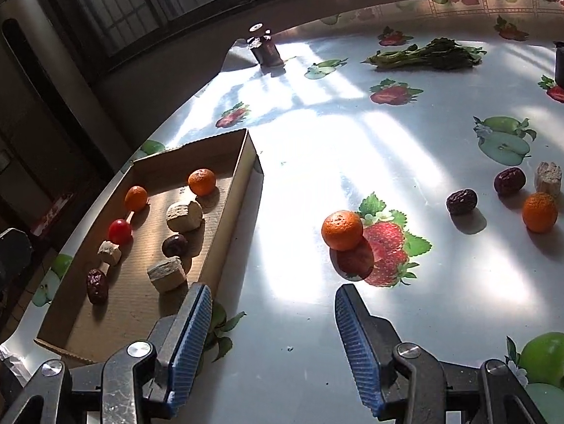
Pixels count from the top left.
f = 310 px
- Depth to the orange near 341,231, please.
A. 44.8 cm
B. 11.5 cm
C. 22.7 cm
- C.
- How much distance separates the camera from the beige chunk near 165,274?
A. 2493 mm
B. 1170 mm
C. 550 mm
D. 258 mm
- D.
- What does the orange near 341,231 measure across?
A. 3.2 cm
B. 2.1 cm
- A.
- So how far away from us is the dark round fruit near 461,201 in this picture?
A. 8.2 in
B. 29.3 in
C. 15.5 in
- A.
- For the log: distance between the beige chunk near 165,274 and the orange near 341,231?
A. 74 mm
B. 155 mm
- B.
